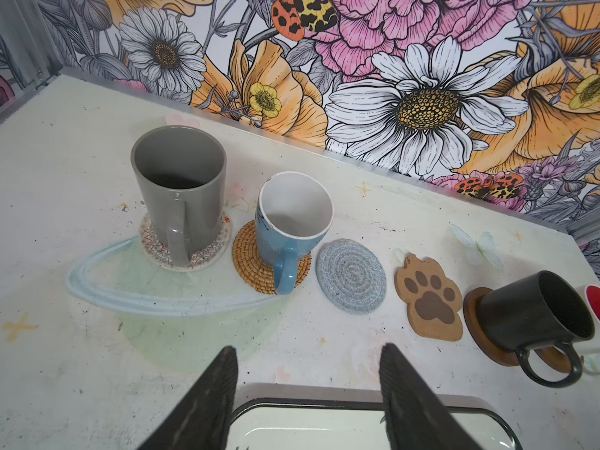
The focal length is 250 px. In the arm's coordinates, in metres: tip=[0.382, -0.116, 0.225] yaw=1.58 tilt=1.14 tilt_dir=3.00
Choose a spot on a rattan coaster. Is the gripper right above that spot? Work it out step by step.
Rattan coaster: at (255, 272)
Going straight down, the gripper lands at: (242, 402)
Gap right in the picture ≈ -0.004 m
Gap up in the picture ≈ 0.128 m
Picture right, in the arm's axes = (cos(yaw), sin(yaw)) = (cos(1.58), sin(1.58)) = (-0.009, 1.000)
Picture up, in the arm's axes = (-sin(yaw), cos(yaw)) = (-1.000, -0.009)
Move = gap right × picture right + gap up × picture up = -0.004 × (-0.009, 1.000) + 0.128 × (-1.000, -0.009) = (-0.128, -0.005) m
New position = tip + move = (0.382, -0.116) + (-0.128, -0.005) = (0.254, -0.121) m
Distance to move = √((-0.128)² + (-0.005)²) = 0.128 m
Lined up (within 0.02 m)? 0.128 ≥ 0.02, so no
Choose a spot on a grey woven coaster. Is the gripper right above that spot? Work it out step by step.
Grey woven coaster: at (350, 272)
Going straight down, the gripper lands at: (242, 402)
Gap right in the picture ≈ 0.130 m
Gap up in the picture ≈ 0.146 m
Picture right, in the arm's axes = (cos(yaw), sin(yaw)) = (cos(1.58), sin(1.58)) = (-0.009, 1.000)
Picture up, in the arm's axes = (-sin(yaw), cos(yaw)) = (-1.000, -0.009)
Move = gap right × picture right + gap up × picture up = 0.130 × (-0.009, 1.000) + 0.146 × (-1.000, -0.009) = (-0.147, 0.129) m
New position = tip + move = (0.382, -0.116) + (-0.147, 0.129) = (0.235, 0.013) m
Distance to move = √((-0.147)² + 0.129²) = 0.196 m
Lined up (within 0.02 m)? 0.196 ≥ 0.02, so no
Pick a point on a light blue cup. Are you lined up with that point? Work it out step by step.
Light blue cup: at (288, 205)
Going straight down, the gripper lands at: (242, 402)
Gap right in the picture ≈ 0.019 m
Gap up in the picture ≈ 0.186 m
Picture right, in the arm's axes = (cos(yaw), sin(yaw)) = (cos(1.58), sin(1.58)) = (-0.009, 1.000)
Picture up, in the arm's axes = (-sin(yaw), cos(yaw)) = (-1.000, -0.009)
Move = gap right × picture right + gap up × picture up = 0.019 × (-0.009, 1.000) + 0.186 × (-1.000, -0.009) = (-0.186, 0.017) m
New position = tip + move = (0.382, -0.116) + (-0.186, 0.017) = (0.196, -0.099) m
Distance to move = √((-0.186)² + 0.017²) = 0.187 m
Lined up (within 0.02 m)? 0.187 ≥ 0.02, so no
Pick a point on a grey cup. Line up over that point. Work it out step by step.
Grey cup: at (178, 158)
Going straight down, the gripper lands at: (242, 402)
Gap right in the picture ≈ -0.108 m
Gap up in the picture ≈ 0.196 m
Picture right, in the arm's axes = (cos(yaw), sin(yaw)) = (cos(1.58), sin(1.58)) = (-0.009, 1.000)
Picture up, in the arm's axes = (-sin(yaw), cos(yaw)) = (-1.000, -0.009)
Move = gap right × picture right + gap up × picture up = -0.108 × (-0.009, 1.000) + 0.196 × (-1.000, -0.009) = (-0.195, -0.110) m
New position = tip + move = (0.382, -0.116) + (-0.195, -0.110) = (0.187, -0.226) m
Distance to move = √((-0.195)² + (-0.110)²) = 0.224 m
Lined up before moving (within 0.02 m)? 0.224 ≥ 0.02, so no
